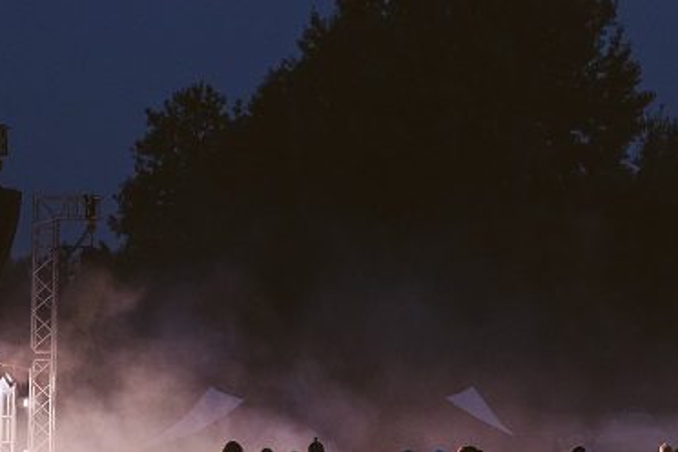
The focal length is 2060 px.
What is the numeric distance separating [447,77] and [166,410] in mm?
10180

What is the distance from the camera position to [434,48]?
47.9 m

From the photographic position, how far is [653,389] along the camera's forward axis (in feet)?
149

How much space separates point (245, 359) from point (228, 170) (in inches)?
223

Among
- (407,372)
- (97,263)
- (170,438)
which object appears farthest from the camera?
(97,263)

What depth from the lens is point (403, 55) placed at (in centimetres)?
4755

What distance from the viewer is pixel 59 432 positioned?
37.7m

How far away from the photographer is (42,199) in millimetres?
29560

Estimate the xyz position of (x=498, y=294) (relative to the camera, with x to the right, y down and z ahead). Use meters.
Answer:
(3.52, 1.52, 45.80)

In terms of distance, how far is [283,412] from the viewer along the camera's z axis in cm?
4473

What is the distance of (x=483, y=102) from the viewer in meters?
47.3

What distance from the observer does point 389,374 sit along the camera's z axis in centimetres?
4545

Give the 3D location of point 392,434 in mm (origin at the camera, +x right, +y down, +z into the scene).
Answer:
(1151, 4474, 44176)

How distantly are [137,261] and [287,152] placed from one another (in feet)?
32.6

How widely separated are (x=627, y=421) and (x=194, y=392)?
9.39m

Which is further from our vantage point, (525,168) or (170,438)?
(525,168)

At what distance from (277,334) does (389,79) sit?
6390mm

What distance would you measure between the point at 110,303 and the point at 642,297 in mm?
12940

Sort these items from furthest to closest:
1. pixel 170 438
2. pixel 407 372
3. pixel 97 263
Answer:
pixel 97 263, pixel 407 372, pixel 170 438

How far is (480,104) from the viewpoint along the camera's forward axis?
4723 centimetres

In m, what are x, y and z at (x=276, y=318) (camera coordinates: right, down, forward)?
(-1.43, 2.09, 46.67)

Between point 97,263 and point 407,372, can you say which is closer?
point 407,372
